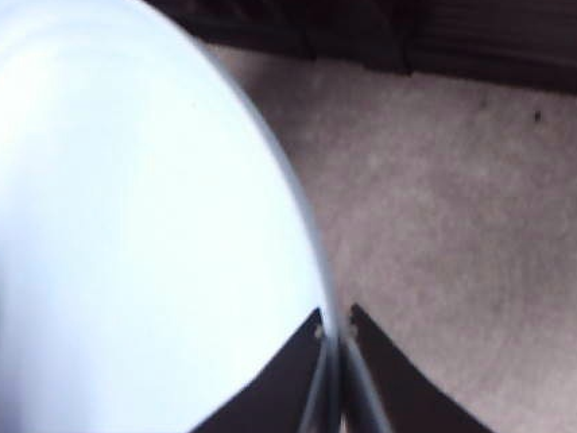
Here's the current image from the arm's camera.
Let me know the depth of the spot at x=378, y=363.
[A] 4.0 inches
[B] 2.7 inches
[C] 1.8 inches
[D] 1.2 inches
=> [A] 4.0 inches
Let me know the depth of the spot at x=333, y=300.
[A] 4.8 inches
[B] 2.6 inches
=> [A] 4.8 inches
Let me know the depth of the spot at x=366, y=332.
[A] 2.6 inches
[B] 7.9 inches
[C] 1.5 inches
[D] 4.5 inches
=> [D] 4.5 inches
